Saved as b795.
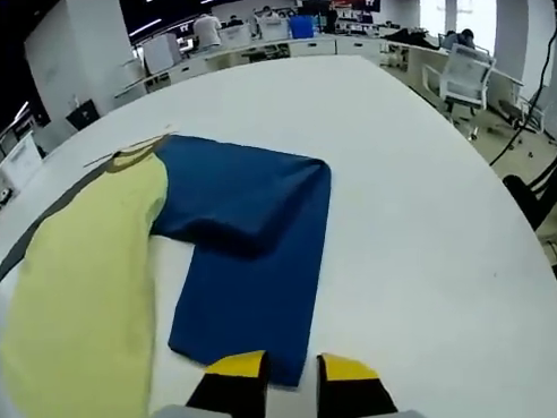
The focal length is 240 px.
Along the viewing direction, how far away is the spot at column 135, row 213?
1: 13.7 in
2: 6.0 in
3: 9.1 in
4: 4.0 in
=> 3
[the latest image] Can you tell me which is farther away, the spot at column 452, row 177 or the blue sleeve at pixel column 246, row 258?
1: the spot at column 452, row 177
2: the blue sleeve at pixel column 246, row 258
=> 1
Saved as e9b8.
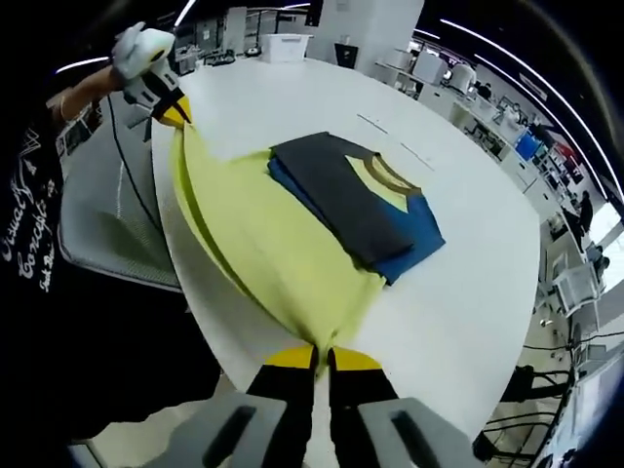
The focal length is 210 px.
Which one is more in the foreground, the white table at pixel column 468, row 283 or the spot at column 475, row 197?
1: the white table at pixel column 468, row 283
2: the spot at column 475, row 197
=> 1
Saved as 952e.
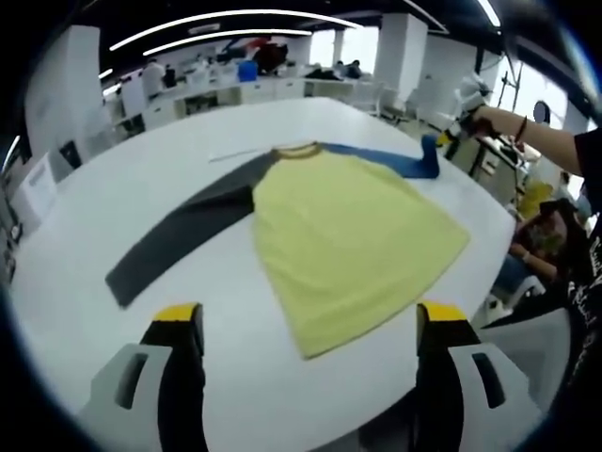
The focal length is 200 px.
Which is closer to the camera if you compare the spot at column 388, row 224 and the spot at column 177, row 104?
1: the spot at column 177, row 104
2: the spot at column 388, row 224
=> 2
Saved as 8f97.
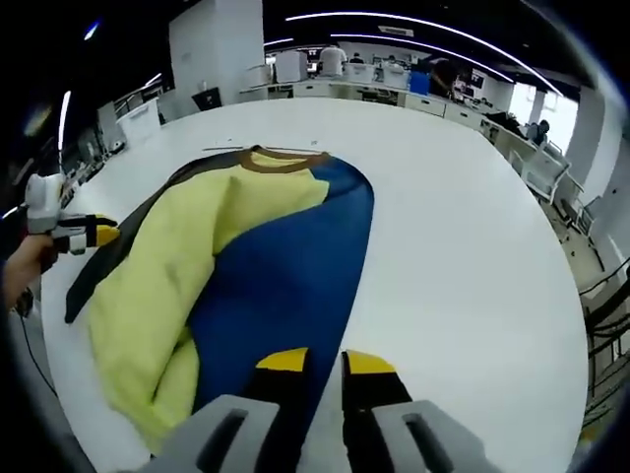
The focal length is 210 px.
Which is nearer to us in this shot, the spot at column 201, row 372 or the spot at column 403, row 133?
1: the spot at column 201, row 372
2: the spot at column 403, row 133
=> 1
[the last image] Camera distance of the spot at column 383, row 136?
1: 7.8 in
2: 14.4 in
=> 2
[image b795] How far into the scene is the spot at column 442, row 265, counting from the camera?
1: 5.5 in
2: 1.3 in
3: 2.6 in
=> 1
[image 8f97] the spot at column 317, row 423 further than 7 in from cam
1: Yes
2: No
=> 2
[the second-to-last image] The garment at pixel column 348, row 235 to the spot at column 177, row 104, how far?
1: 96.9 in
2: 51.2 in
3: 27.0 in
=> 1
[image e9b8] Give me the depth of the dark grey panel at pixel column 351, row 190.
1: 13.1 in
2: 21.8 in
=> 1
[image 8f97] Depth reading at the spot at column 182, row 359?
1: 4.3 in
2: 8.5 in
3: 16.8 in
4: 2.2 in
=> 1
